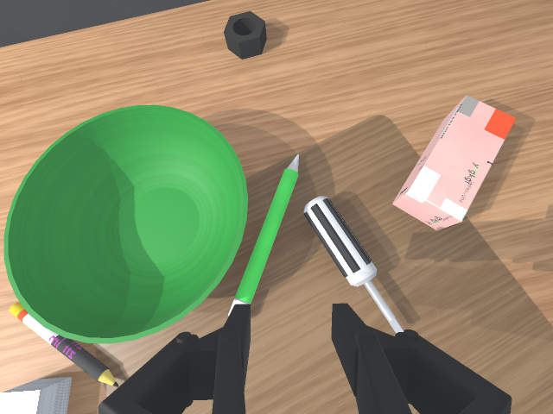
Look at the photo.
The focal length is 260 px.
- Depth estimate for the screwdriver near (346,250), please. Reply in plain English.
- The distance between the lens and the screwdriver near (346,250) is 187mm.
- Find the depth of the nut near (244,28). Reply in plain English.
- The picture puts the nut near (244,28) at a depth of 276mm.
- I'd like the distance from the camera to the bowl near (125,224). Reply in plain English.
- The bowl near (125,224) is at a depth of 222mm.
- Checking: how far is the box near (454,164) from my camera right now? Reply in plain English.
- The z-distance from the camera to the box near (454,164) is 192mm.
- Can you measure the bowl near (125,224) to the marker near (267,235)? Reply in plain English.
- The direct distance between the bowl near (125,224) and the marker near (267,235) works out to 126mm.
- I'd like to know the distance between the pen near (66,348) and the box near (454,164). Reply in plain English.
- Taking depth into account, the pen near (66,348) and the box near (454,164) are 322mm apart.
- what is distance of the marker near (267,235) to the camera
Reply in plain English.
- Along the camera's viewing axis, the marker near (267,235) is 204mm out.
